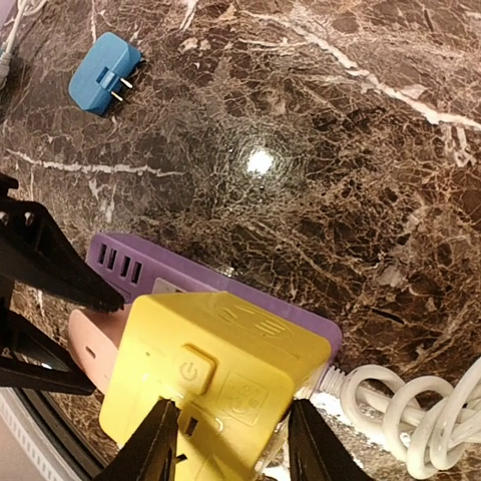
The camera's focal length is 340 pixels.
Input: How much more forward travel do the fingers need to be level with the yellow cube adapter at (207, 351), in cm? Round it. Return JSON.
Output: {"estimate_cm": 1}
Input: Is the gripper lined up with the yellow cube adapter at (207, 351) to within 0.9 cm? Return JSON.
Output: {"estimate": false}
